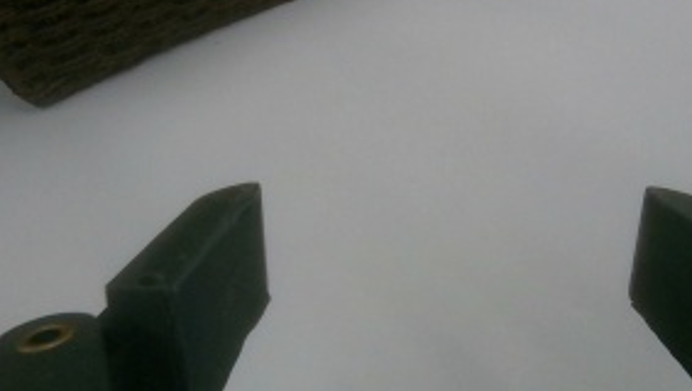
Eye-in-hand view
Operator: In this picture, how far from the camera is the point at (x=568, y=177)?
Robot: 25.6 cm, roughly.
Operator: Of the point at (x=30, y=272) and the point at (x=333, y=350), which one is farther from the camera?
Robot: The point at (x=30, y=272).
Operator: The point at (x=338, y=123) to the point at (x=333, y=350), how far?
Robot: The distance is about 13.8 cm.
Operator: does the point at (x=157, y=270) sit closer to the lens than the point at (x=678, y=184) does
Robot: Yes.
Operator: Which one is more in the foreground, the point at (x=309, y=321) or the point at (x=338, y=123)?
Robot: Closer: the point at (x=309, y=321)
